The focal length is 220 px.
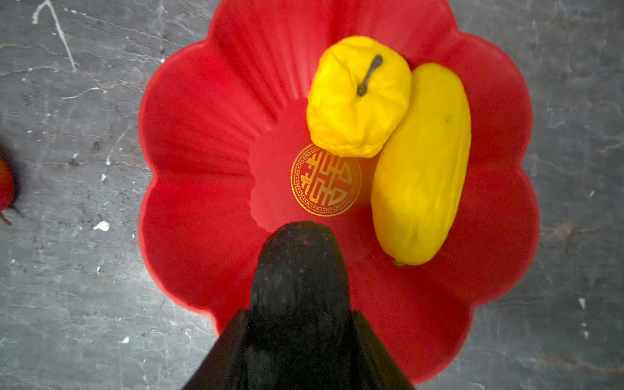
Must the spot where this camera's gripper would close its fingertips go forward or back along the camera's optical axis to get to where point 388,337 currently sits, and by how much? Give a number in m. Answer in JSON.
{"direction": "forward", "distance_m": 0.049}

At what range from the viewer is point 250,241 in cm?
17.3

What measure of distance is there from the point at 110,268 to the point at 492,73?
1.037 feet

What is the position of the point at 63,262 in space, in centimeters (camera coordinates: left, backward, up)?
(20.1, -18.2, -5.4)

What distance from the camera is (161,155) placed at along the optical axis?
143 millimetres

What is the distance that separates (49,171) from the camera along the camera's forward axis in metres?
0.185

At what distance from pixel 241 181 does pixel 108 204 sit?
0.383 feet

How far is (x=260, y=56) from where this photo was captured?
0.501 feet

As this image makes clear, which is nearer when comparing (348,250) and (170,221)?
(170,221)

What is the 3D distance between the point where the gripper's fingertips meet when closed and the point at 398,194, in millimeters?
88

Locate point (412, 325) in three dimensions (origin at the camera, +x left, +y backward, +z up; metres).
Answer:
(-0.071, -0.143, -0.081)

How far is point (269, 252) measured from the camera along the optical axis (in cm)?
8.8

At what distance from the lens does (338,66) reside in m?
0.125

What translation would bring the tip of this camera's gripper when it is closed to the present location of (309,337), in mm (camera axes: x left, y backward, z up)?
(-3, 22, 6)

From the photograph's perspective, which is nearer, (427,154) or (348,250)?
(427,154)

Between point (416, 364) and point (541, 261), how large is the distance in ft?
0.497

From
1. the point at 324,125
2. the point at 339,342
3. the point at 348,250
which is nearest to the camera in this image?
the point at 339,342

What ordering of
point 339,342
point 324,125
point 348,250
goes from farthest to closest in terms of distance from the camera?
point 348,250 > point 324,125 > point 339,342

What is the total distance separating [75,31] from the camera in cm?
19.0

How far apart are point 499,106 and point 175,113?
0.212 metres

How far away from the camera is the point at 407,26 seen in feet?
0.487

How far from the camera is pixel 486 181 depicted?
0.147m

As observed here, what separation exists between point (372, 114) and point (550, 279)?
0.687 feet

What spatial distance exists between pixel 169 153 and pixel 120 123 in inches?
3.35

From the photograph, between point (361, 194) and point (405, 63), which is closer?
point (405, 63)

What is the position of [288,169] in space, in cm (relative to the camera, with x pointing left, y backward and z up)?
(1.2, -18.0, 1.8)

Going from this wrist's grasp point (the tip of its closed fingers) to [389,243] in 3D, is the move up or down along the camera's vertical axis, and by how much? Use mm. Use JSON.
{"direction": "up", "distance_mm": 19}
